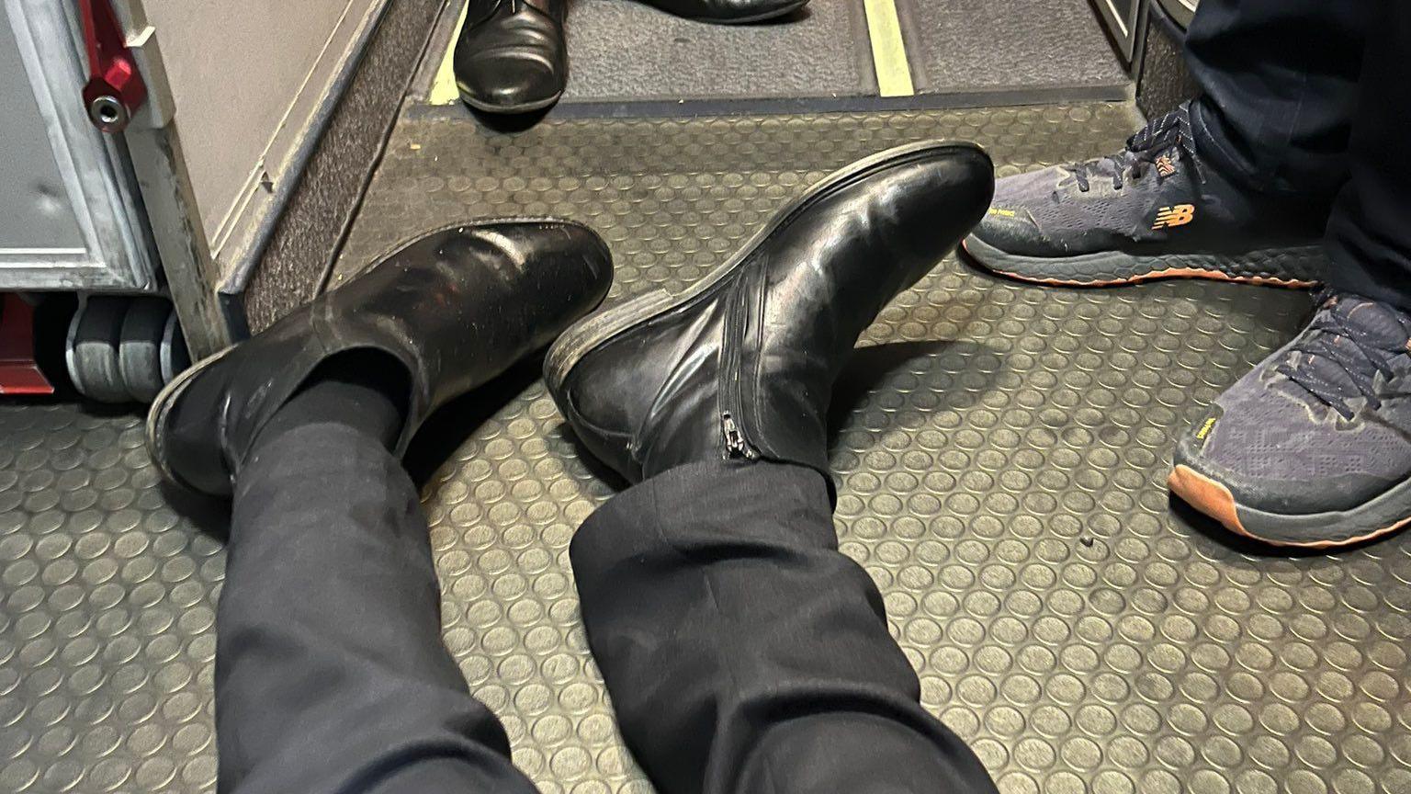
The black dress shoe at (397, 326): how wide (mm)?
95 mm
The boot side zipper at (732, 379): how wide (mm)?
10 mm
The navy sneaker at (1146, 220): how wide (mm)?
111 mm
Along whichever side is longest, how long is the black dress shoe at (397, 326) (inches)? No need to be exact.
12 in
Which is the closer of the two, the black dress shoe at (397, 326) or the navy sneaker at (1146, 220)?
the black dress shoe
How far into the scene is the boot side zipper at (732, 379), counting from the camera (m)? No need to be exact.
0.93 m
